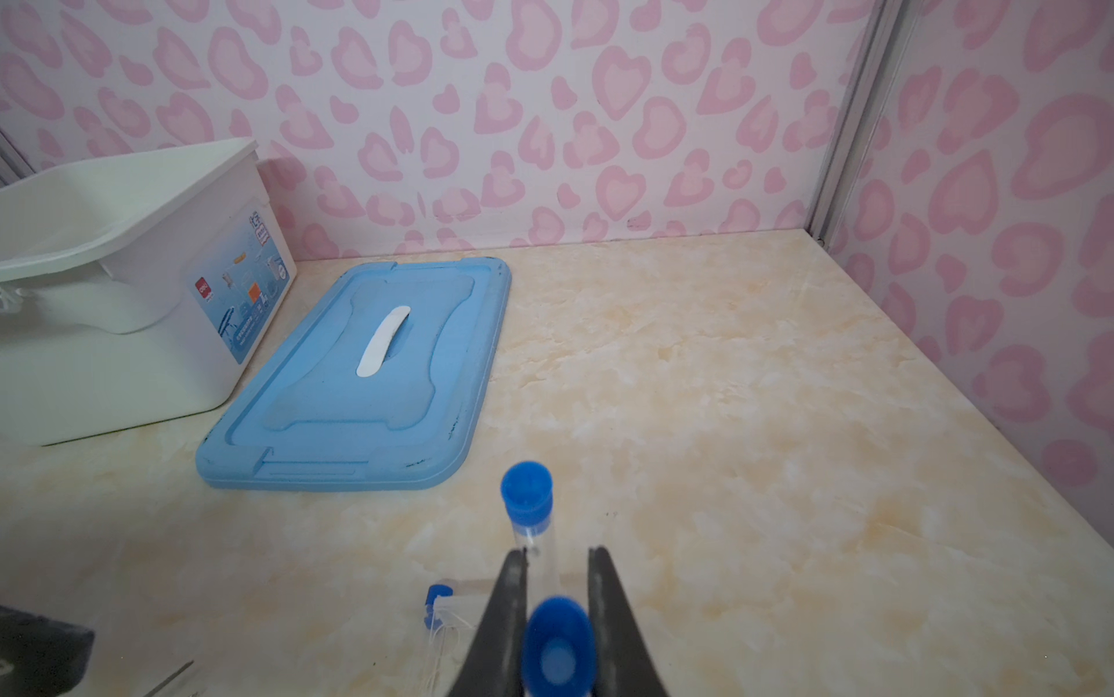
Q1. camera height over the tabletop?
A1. 27.1 centimeters.

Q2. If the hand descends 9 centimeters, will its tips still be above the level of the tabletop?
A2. Yes.

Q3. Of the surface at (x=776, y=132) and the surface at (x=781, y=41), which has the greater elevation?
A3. The surface at (x=781, y=41).

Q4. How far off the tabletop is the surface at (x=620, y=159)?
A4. 9.6 centimeters.

